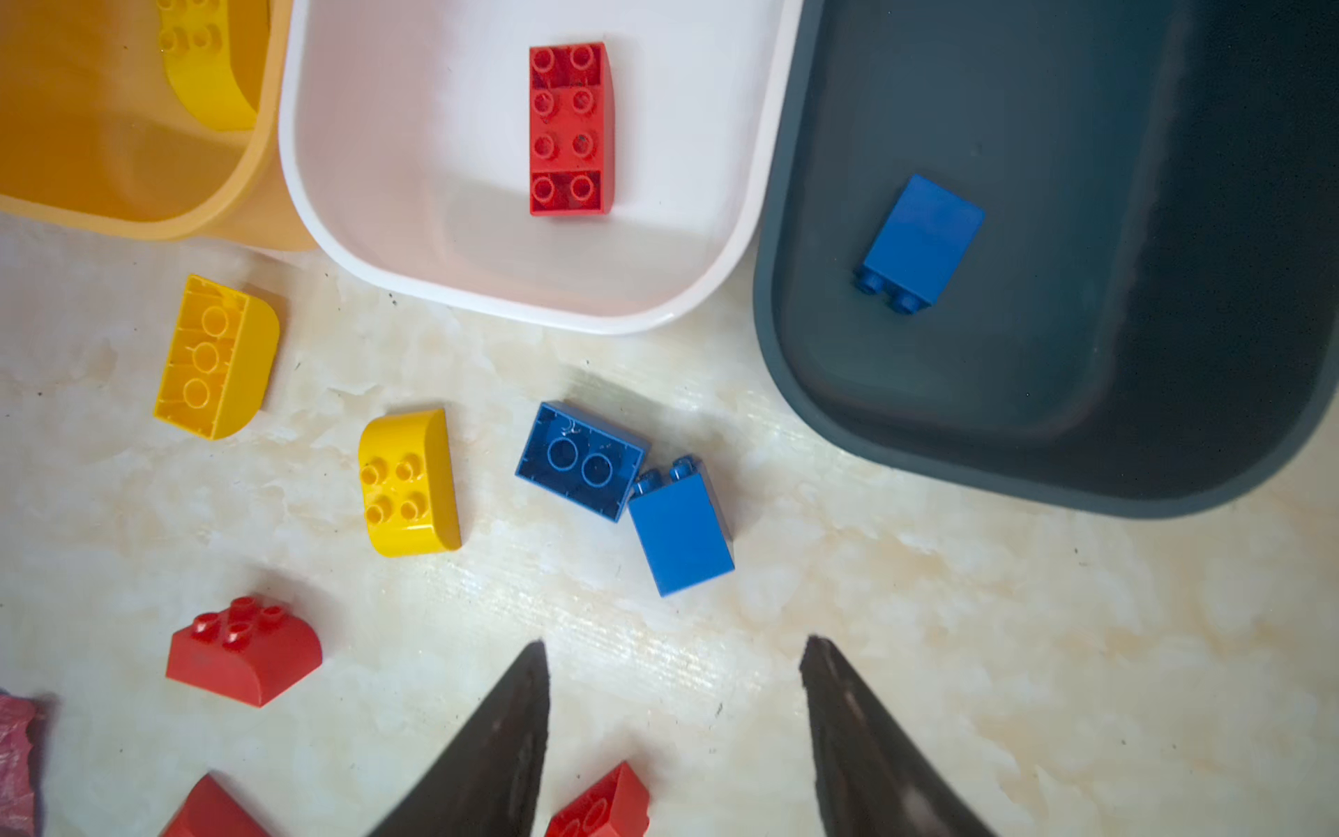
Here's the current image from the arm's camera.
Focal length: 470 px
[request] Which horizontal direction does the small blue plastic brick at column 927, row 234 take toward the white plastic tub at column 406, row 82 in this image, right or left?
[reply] Left.
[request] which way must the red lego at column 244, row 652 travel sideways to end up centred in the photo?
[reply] Right.
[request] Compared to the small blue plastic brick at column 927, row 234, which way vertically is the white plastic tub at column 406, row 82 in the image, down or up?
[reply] Up.
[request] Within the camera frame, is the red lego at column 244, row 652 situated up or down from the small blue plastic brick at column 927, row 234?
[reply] Down.
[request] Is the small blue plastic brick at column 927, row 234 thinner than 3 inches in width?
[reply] Yes.
